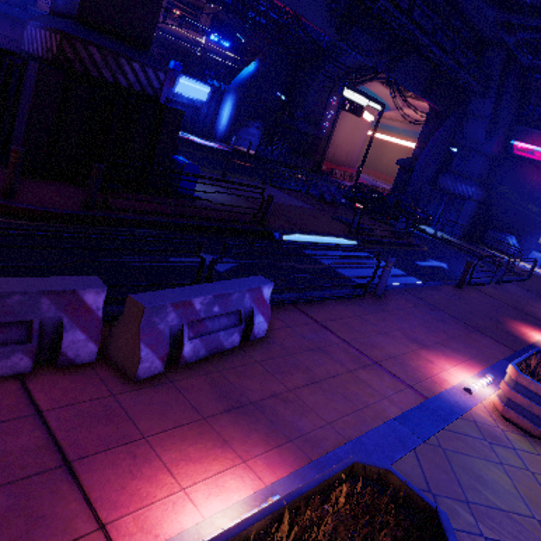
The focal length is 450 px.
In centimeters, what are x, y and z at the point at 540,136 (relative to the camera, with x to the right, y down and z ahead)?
(1859, -919, 2811)

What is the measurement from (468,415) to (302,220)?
11.8 metres

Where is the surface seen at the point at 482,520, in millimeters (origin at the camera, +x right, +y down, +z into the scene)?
(2315, 2680, 4879)

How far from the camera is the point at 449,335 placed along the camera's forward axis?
33.5ft

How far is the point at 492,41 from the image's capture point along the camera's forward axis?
25753mm

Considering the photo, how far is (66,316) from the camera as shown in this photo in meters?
5.21

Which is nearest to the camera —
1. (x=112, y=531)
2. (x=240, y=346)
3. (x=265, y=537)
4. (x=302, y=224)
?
(x=265, y=537)

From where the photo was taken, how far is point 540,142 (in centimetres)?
2812

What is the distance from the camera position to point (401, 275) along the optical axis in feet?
49.9

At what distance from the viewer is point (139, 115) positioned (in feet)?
42.6

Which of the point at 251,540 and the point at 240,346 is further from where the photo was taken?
the point at 240,346

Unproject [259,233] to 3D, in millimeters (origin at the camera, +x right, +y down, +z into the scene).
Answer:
(-260, -1221, 14245)

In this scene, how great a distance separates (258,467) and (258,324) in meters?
2.62

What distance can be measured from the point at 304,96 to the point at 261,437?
4282 centimetres

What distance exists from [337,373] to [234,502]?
307 centimetres

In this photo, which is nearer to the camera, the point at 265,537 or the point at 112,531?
the point at 265,537

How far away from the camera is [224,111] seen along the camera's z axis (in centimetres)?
4110

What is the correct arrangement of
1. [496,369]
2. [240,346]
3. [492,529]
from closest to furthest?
[492,529], [240,346], [496,369]

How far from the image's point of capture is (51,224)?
9.76 meters

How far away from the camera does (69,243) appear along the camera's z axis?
916 centimetres

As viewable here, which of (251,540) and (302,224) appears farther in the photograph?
(302,224)

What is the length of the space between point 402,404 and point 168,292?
3.76 m

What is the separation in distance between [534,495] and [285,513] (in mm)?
4092
